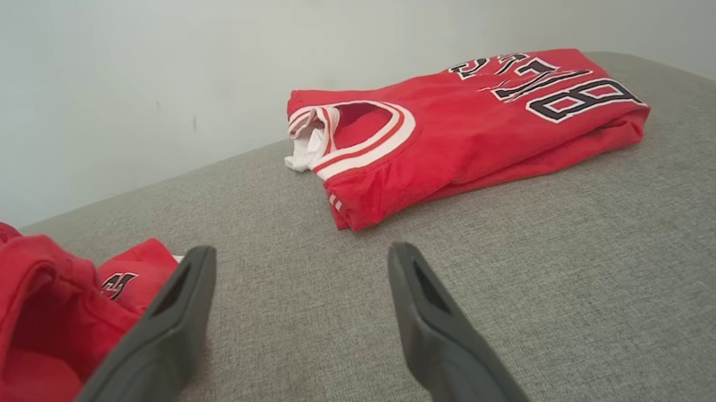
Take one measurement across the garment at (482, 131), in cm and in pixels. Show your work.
Real size ≈ 22.3 cm
Edges: (289, 167), (643, 103)
Size in pixels = √((643 - 289)² + (167 - 103)²) = 360 px
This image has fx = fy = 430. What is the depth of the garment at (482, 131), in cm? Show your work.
Distance from the camera = focal length × real size / size in pixels = 430 × 22.3 / 360 = 26.6 cm
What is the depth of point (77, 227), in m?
0.35
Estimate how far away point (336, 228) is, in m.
0.25
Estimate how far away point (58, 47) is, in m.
0.47
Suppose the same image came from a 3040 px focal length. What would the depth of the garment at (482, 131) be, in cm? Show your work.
Distance from the camera = focal length × real size / size in pixels = 3040 × 22.3 / 360 = 188.3 cm
